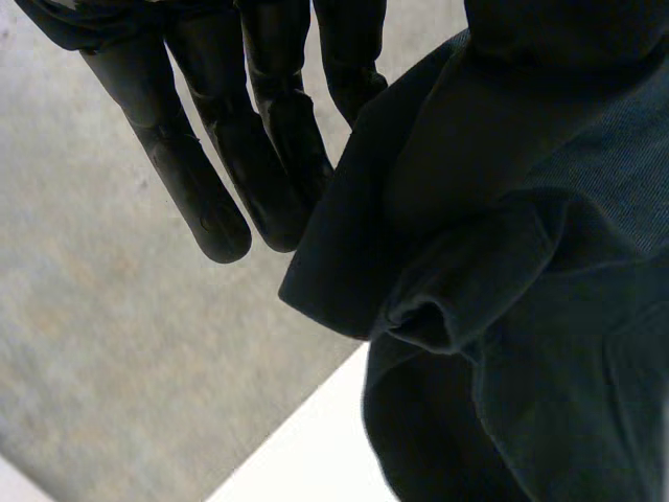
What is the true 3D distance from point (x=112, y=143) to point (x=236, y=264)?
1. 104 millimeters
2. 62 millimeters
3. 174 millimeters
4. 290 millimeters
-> 4.
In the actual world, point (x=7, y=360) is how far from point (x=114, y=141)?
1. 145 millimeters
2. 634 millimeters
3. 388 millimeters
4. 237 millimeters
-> 3.
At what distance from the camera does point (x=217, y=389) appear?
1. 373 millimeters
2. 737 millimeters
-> 2.
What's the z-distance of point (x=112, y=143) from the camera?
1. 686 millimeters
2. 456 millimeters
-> 1.
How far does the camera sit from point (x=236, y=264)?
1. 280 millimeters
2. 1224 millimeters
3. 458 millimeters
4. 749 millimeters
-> 4.
